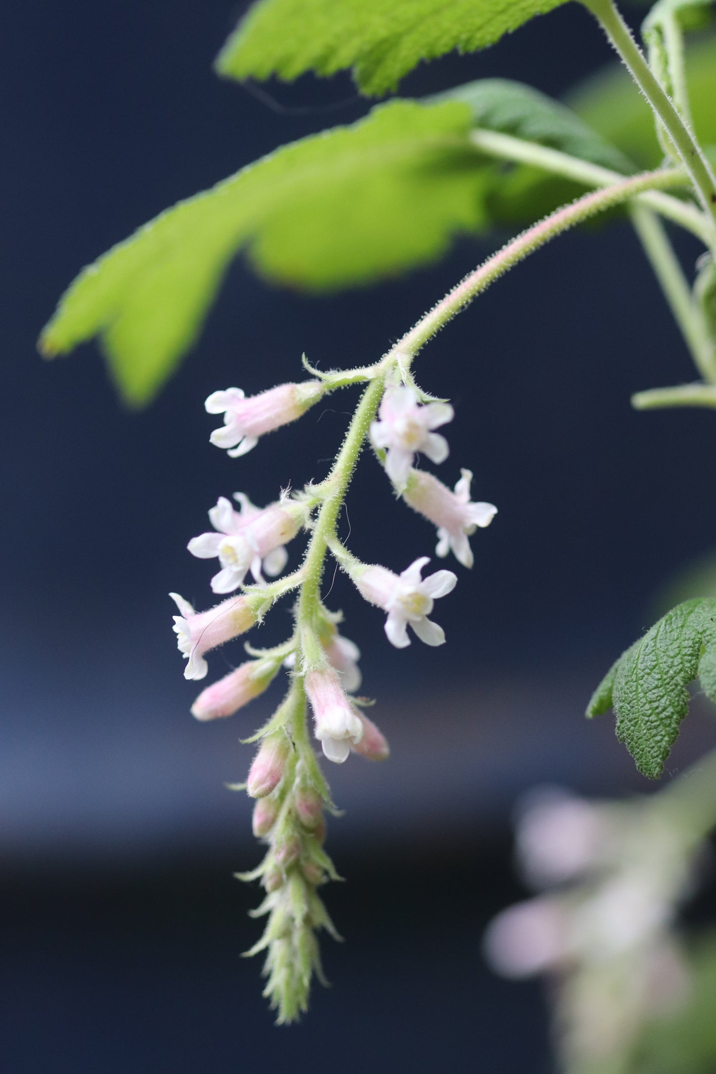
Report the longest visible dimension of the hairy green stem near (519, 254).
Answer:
about 1.1 inches
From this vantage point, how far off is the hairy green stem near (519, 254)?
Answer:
about 5.0 inches
